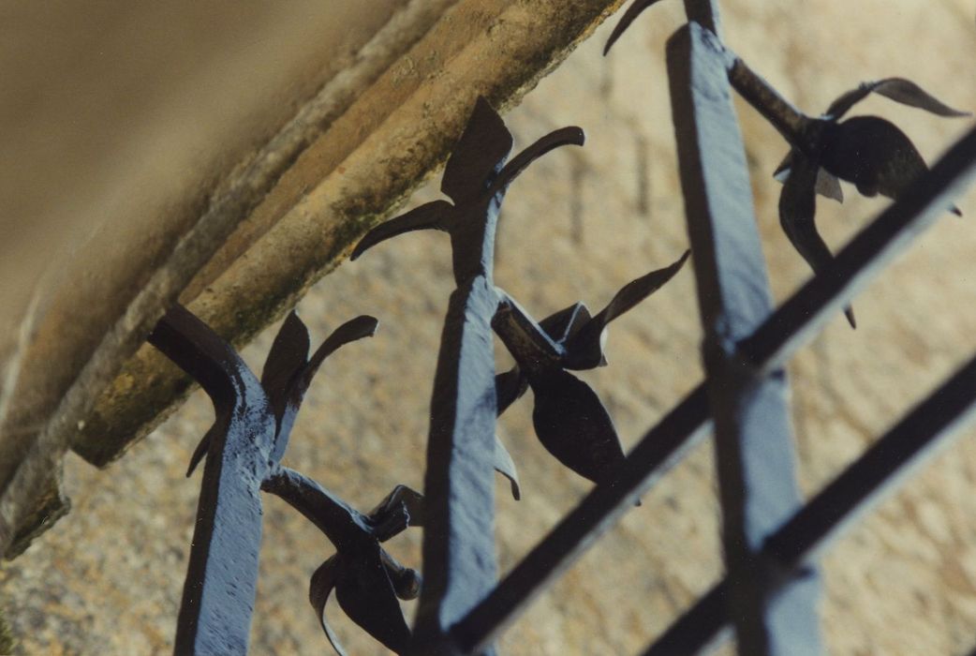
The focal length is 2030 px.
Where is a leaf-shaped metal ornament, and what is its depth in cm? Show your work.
Position in the image: (805, 219)
Endpoints: (794, 159), (853, 327)
Span in the image = √((853 − 794)² + (327 − 159)²) = 178 px
Physical span ≈ 7.0 cm
Depth = focal length × physical span / span in the image = 2030 × 7.0 / 178 = 79.8 cm
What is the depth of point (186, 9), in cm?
76.2
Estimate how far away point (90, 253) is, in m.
0.763
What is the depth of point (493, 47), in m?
0.871
